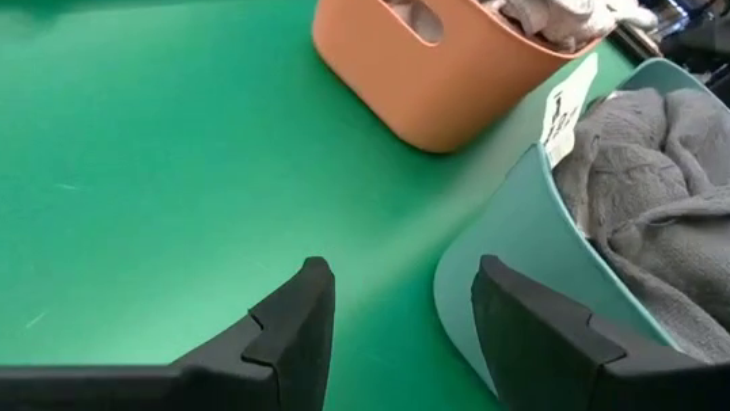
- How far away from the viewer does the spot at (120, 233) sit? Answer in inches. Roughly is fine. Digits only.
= 8
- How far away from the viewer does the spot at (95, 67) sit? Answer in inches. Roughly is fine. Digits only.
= 10
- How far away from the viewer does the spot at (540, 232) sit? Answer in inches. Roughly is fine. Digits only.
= 7
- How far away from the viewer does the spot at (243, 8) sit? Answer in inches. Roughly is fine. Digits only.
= 13
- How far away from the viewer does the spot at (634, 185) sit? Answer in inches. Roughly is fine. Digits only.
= 8
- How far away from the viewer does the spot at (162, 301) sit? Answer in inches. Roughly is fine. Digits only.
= 8
